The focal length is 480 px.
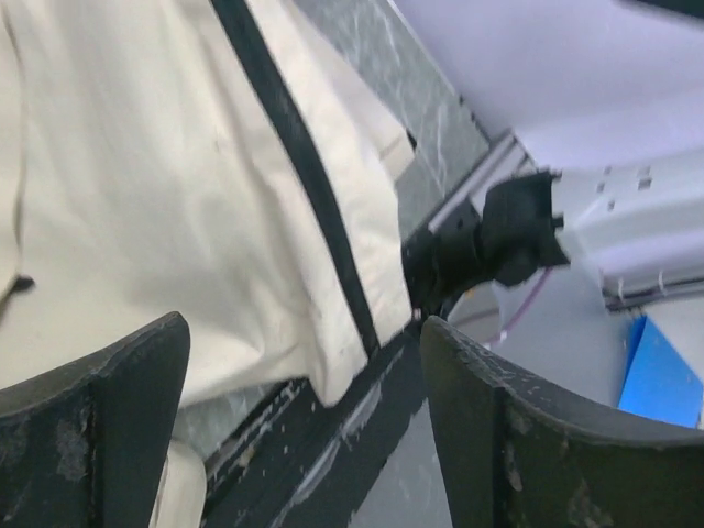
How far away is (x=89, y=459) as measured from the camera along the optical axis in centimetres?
8.3

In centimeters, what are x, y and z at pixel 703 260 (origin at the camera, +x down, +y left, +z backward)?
(-0.5, -46.3, -64.9)

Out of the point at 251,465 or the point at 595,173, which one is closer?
the point at 251,465

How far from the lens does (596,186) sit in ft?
1.254

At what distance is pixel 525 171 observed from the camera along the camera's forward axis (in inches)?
27.67

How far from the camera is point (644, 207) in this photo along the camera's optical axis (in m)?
0.360

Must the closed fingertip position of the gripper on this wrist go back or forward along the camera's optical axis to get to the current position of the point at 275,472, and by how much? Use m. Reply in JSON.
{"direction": "forward", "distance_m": 0.206}

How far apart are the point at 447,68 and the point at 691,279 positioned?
441 mm

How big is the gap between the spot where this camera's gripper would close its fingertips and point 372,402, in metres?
0.294

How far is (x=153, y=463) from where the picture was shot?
115 millimetres

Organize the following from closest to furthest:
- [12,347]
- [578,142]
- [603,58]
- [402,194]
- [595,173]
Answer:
[12,347], [595,173], [402,194], [603,58], [578,142]

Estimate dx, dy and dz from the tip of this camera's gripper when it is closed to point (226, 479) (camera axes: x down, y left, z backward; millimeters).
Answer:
(136, 75, -184)

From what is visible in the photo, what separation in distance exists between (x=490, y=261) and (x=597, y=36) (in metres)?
0.348

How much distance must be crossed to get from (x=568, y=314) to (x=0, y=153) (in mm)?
651

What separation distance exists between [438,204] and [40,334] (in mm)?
428

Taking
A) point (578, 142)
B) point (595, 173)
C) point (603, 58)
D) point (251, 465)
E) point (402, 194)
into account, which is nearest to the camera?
point (251, 465)

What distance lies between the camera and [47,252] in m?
0.274

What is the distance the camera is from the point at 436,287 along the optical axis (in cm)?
49.8

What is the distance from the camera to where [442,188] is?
22.79 inches

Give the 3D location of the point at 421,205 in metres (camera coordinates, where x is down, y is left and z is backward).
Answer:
(-0.067, -0.079, -0.547)

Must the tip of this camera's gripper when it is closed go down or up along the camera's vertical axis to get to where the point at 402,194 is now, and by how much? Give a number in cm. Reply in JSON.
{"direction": "up", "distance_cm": 9.6}

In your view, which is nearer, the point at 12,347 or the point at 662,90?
the point at 12,347

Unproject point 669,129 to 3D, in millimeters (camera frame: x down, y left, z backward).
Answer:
(-166, -390, -605)

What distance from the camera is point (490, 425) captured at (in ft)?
0.298

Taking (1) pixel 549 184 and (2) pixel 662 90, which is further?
(2) pixel 662 90

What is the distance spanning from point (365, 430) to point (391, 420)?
30 mm
